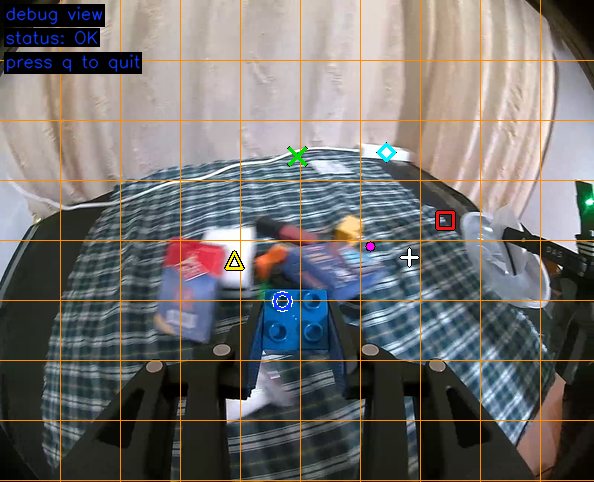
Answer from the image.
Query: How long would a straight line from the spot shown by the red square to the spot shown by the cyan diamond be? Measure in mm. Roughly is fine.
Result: 301
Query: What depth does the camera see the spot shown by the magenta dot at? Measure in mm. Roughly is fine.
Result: 291
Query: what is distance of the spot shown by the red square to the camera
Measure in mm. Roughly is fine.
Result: 352
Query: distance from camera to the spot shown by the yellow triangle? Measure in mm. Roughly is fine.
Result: 232
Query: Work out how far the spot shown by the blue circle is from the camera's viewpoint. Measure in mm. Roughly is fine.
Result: 110
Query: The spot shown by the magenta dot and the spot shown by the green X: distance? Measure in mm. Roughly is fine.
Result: 339
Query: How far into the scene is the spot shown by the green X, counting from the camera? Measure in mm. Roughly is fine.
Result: 528
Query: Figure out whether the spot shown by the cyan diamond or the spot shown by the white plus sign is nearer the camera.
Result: spot shown by the white plus sign
